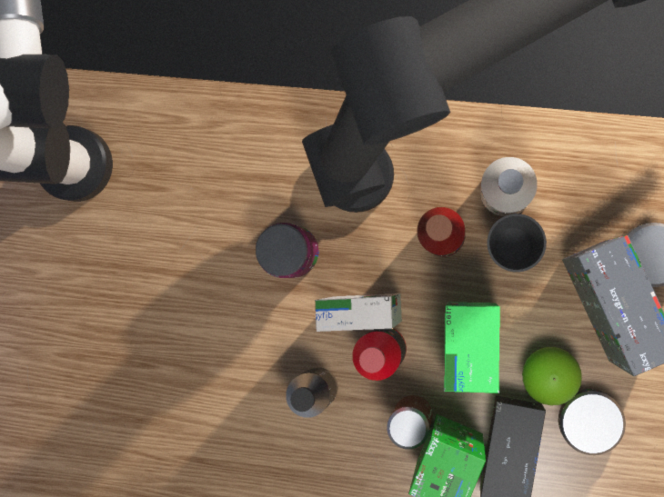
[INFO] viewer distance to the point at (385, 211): 4.7 feet
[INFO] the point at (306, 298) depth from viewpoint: 4.7 feet
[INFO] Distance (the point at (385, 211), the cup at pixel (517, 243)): 0.6 feet
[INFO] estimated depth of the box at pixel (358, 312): 4.0 feet
